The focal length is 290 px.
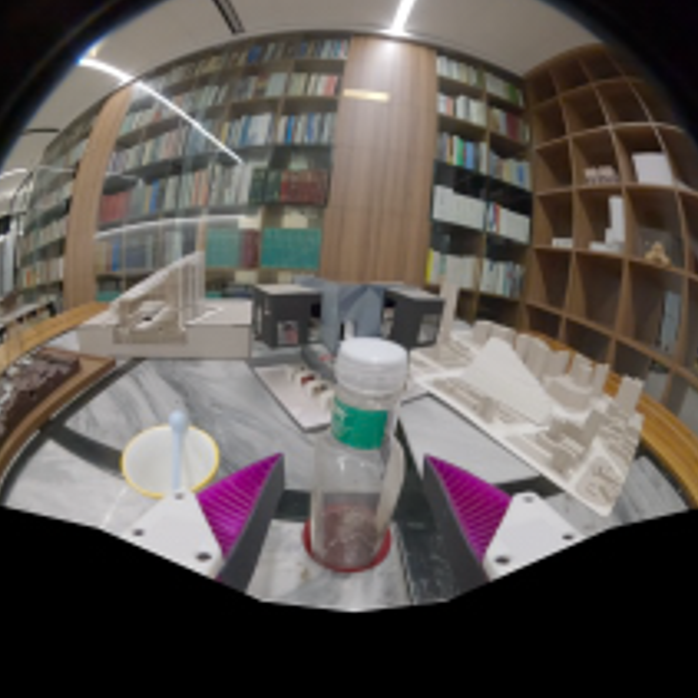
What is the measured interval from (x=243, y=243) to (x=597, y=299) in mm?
2733

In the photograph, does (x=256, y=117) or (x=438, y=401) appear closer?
(x=438, y=401)

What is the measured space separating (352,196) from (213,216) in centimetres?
104.0

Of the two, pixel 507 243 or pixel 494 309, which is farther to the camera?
pixel 494 309

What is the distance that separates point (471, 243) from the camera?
2165mm

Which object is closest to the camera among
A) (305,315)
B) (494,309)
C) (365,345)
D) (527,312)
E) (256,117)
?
(365,345)

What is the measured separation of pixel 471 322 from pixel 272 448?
7.271 feet

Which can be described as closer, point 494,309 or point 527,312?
point 527,312

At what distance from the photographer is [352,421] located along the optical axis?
157 millimetres

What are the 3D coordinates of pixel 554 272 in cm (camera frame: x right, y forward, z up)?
(183.6, 204.4, 68.7)

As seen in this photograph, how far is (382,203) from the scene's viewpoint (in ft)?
6.105

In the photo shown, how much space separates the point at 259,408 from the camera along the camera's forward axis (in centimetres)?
46.8

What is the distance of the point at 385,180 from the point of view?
5.930 ft

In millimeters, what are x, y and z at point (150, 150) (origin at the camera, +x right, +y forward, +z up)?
(-1757, 1557, 1740)

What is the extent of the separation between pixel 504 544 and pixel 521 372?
1.942ft

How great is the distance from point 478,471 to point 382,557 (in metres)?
0.203

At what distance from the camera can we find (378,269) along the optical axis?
1.997 meters

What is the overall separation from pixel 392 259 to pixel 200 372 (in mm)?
1693

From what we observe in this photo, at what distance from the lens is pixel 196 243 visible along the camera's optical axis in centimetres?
186.7

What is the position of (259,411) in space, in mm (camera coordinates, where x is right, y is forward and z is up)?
(-149, 458, -104)

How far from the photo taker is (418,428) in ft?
1.507

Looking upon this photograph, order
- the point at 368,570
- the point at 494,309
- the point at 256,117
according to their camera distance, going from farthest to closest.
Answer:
the point at 494,309, the point at 256,117, the point at 368,570

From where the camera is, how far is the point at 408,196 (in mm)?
1850
